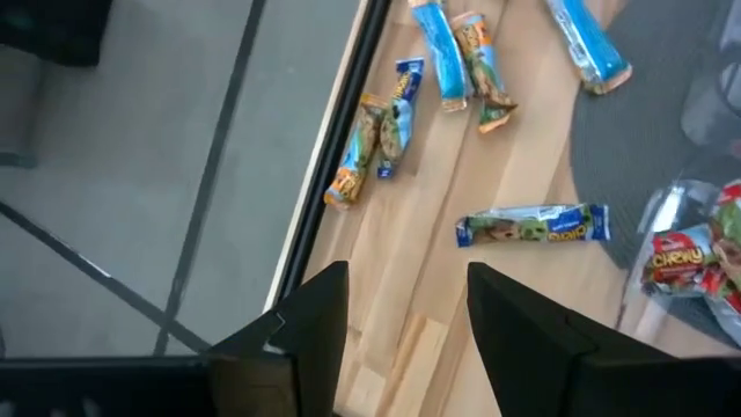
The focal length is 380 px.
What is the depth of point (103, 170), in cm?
203.9
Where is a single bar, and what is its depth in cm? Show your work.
Position in the image: (533, 226)
Edges: (457, 228), (608, 220)
Size in pixels = √((608 − 457)² + (228 − 220)²) = 151 px
Actual size ≈ 13.2 cm
Depth = focal length × actual size / size in pixels = 380 × 13.2 / 151 = 33.2 cm
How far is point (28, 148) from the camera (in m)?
2.358
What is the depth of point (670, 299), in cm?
30.8
